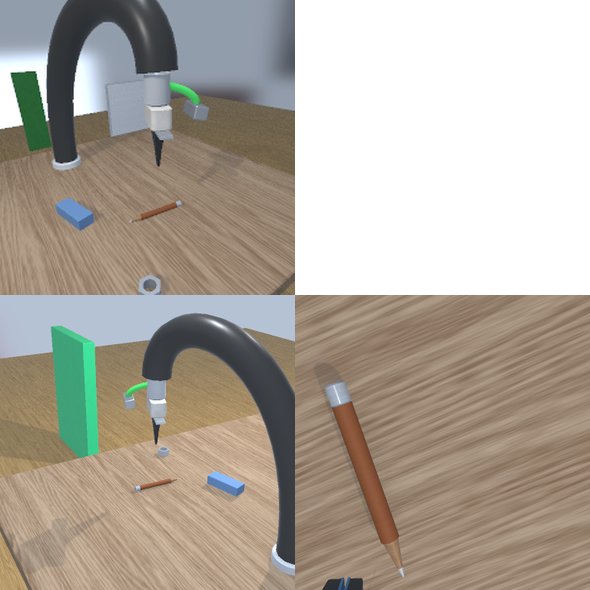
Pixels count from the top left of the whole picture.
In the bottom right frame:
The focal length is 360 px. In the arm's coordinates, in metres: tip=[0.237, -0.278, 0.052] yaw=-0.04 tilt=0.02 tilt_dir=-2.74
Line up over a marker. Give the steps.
Marker: pixel (365, 469)
Spot straight below the gripper: (381, 471)
Gap right in the image: about -0.009 m
Gap up in the image: about 0.006 m
Image right, in the arm's axes = (cos(yaw), sin(yaw)) = (cos(-0.04), sin(-0.04)) = (0.999, -0.040)
Image up, in the arm's axes = (-sin(yaw), cos(yaw)) = (0.040, 0.999)
Move = gap right * image right + gap up * image up = -0.009 * (0.999, -0.040) + 0.006 * (0.040, 0.999) = (-0.009, 0.006) m
Goal = tip + move = (0.237, -0.278) + (-0.009, 0.006) = (0.228, -0.272) m
Distance to move = sqrt((-0.009)^2 + 0.006^2) = 0.011 m
Already lined up (within 0.02 m)? 0.011 < 0.02, so yes
